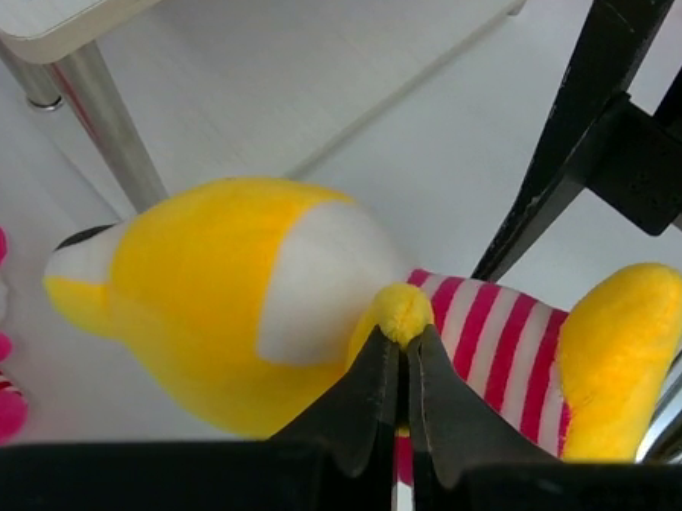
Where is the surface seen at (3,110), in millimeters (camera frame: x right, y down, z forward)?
(-309, -134, 578)

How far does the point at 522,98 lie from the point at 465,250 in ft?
0.633

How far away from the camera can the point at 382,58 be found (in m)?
0.565

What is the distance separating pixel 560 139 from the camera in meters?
0.198

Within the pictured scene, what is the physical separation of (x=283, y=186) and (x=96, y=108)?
0.153 metres

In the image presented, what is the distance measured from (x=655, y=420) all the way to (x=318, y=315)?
51.4 centimetres

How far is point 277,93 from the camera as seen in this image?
1.780ft

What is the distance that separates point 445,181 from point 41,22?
432 mm

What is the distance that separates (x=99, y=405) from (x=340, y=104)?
0.332m

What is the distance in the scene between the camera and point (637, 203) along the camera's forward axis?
8.99 inches

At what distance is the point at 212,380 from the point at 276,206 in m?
0.052

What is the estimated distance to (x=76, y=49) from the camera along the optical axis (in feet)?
0.776

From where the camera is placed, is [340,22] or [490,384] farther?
[340,22]

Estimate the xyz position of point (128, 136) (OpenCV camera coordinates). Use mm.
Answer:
(-111, -63, 327)

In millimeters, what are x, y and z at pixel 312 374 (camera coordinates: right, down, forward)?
(-7, 32, 160)

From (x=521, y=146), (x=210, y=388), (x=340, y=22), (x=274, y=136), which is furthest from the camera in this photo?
(x=521, y=146)

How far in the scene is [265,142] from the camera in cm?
52.8

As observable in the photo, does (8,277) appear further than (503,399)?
Yes

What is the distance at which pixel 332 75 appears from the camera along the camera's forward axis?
21.79 inches

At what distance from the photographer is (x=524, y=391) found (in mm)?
151

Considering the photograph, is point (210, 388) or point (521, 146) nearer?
point (210, 388)

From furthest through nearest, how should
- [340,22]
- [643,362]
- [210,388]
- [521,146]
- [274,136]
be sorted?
1. [521,146]
2. [340,22]
3. [274,136]
4. [210,388]
5. [643,362]

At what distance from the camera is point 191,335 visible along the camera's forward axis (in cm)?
16.8
